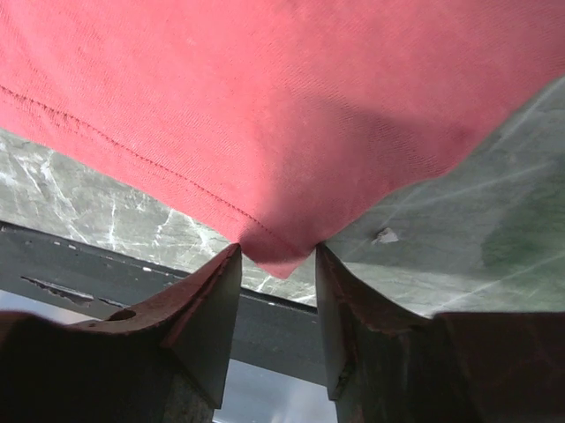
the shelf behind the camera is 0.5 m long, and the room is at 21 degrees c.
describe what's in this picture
a piece of pinkish-red fabric is spread over a greenish-grey surface with pale marble-like streaks. two dark gripper fingers reach in from the bottom and meet the fabric's corner. a dark strip runs along the surface's edge, with a pale area beyond it.

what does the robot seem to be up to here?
it looks like it's grabbing a corner of the fabric, maybe to fold or move it.

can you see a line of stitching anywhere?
yes, near the fabric's edge

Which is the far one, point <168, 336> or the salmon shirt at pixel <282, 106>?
Looks like the salmon shirt at pixel <282, 106>.

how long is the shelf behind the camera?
the shelf behind the camera is 0.5 m long.

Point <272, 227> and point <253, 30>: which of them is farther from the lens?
Point <272, 227> is further.

